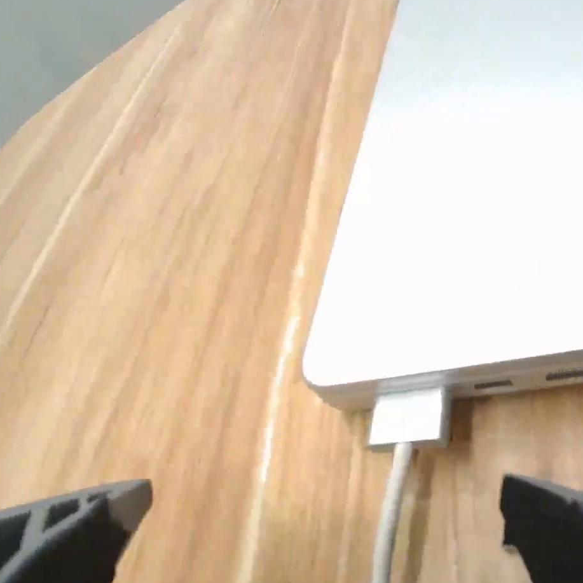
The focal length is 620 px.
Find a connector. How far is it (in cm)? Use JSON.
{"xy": [413, 417], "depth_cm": 13.1}
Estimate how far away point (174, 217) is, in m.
0.287
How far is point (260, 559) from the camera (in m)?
0.144
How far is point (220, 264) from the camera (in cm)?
23.7
